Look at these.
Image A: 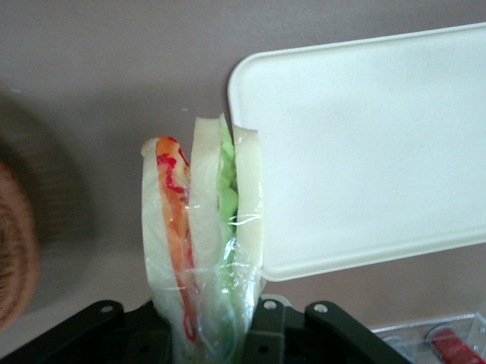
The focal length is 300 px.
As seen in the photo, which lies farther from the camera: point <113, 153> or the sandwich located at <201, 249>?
In terms of distance to the camera, between point <113, 153> and the sandwich located at <201, 249> the larger belongs to point <113, 153>.

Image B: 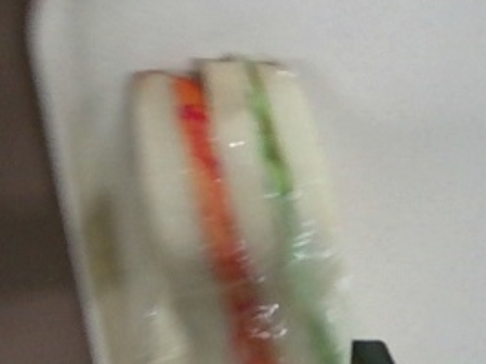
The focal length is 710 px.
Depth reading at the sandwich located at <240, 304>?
The sandwich located at <240, 304> is at a depth of 18.8 cm.

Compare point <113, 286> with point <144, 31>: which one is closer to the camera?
Of point <113, 286> and point <144, 31>, nearest the camera position is point <144, 31>.

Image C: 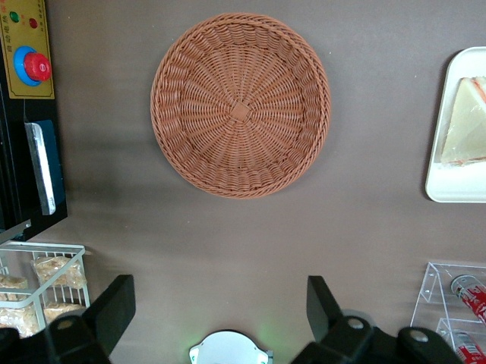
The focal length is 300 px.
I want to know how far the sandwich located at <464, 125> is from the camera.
Along the camera's viewing axis, the sandwich located at <464, 125> is 50.4 cm out.

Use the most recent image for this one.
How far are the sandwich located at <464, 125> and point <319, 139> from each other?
Going straight from the sandwich located at <464, 125> to point <319, 139> covers 26.1 cm.

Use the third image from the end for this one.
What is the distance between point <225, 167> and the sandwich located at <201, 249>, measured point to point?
From point <225, 167> to the sandwich located at <201, 249> it is 3.4 cm.

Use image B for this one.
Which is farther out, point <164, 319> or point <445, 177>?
Seen from the camera, of point <164, 319> and point <445, 177> the further one is point <445, 177>.

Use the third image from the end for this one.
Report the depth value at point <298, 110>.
The range from the camera to point <298, 110> is 30.0 cm.

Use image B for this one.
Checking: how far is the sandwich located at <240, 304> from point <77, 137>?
As the crow flies, the sandwich located at <240, 304> to point <77, 137> is 7.1 cm.

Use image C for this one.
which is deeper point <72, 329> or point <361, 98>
Measured from the camera, the farther of point <72, 329> and point <361, 98> is point <361, 98>.

